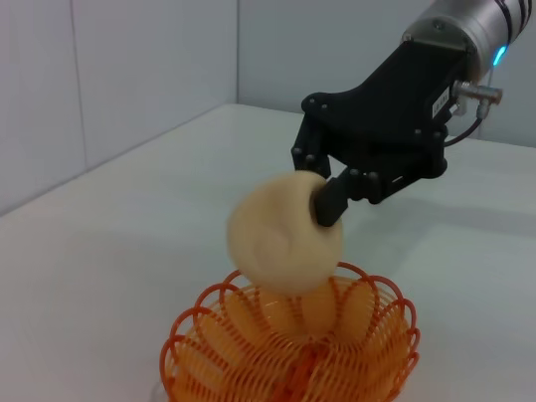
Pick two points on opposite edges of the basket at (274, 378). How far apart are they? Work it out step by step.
True span ≈ 13.5 cm
Opposite edges: (162, 380), (418, 358)
Span in pixels = √((418 - 162)² + (380 - 358)²) = 257 px
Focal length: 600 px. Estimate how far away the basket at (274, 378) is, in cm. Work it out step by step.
Depth = focal length · true span / span in pixels = 600 · 13.5 / 257 = 31.5 cm
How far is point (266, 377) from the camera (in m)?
0.342
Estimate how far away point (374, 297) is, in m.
0.397
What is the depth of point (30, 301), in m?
0.415
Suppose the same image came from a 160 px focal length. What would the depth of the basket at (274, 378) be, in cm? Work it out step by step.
Depth = focal length · true span / span in pixels = 160 · 13.5 / 257 = 8.4 cm
